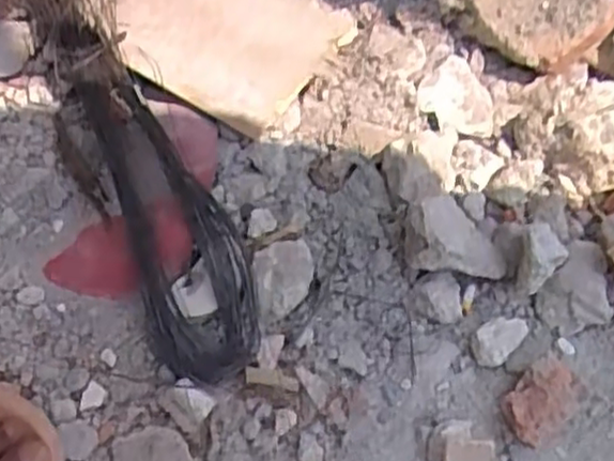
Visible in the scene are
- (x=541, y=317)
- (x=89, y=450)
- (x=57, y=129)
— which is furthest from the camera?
(x=57, y=129)

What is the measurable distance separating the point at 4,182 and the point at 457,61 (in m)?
0.41

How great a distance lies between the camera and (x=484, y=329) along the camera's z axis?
578 millimetres

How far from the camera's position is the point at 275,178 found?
2.122 ft

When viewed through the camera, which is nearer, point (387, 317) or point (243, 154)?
point (387, 317)

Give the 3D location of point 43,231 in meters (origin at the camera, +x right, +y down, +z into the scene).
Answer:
(-0.211, 0.001, 0.624)

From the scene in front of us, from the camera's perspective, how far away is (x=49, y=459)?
50.3 centimetres

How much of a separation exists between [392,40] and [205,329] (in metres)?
0.33

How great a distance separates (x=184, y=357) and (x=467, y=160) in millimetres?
295

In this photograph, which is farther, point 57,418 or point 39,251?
point 39,251

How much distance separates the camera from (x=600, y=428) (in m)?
0.56

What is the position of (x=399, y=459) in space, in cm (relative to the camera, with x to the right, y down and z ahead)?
(6.3, 15.7, 53.8)

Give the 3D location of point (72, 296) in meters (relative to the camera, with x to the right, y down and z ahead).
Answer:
(-0.179, 0.050, 0.595)

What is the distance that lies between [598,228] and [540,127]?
0.315ft

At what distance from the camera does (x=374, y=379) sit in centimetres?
56.9

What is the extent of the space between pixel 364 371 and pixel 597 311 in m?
0.18

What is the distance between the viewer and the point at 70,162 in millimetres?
652

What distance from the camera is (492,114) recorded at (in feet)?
2.26

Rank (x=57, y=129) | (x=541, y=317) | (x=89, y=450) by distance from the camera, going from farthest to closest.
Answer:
(x=57, y=129), (x=541, y=317), (x=89, y=450)

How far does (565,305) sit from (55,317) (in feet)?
1.27

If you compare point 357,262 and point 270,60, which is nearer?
point 357,262

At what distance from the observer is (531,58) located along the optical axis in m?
0.70

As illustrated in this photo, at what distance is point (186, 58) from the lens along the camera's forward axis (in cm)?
66.3
